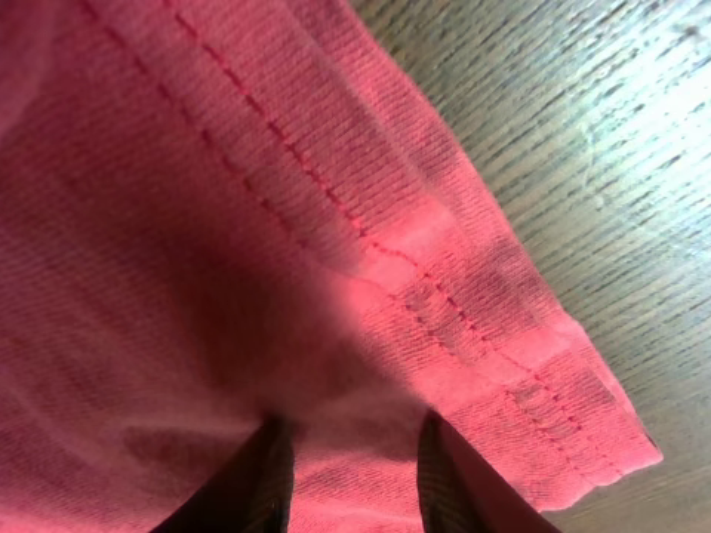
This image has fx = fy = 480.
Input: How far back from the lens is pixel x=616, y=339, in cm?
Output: 9 cm
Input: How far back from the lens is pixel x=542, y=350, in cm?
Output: 9 cm
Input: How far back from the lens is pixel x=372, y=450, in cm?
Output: 10 cm
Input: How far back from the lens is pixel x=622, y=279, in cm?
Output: 8 cm
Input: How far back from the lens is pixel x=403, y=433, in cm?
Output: 10 cm
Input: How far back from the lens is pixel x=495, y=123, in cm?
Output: 6 cm
